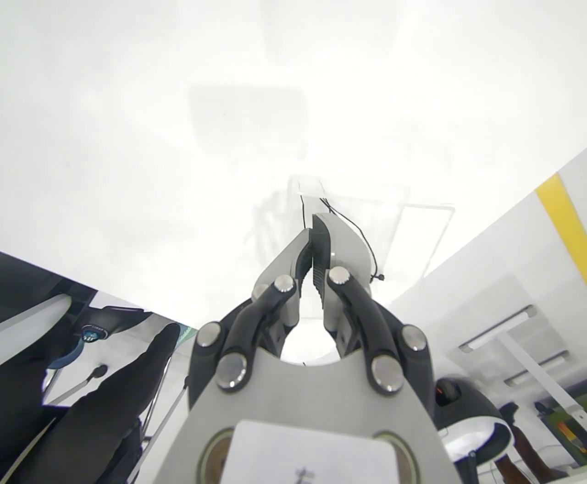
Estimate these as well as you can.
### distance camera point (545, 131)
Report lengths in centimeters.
around 14.2cm

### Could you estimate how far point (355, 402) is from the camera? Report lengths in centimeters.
around 5.2cm

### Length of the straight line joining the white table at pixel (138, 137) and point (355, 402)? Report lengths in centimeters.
around 16.9cm

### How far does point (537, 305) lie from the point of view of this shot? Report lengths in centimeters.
around 124.1cm

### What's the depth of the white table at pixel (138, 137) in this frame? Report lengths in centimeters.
around 12.5cm

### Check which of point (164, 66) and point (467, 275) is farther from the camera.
point (467, 275)

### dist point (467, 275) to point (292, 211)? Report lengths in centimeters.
around 130.2cm

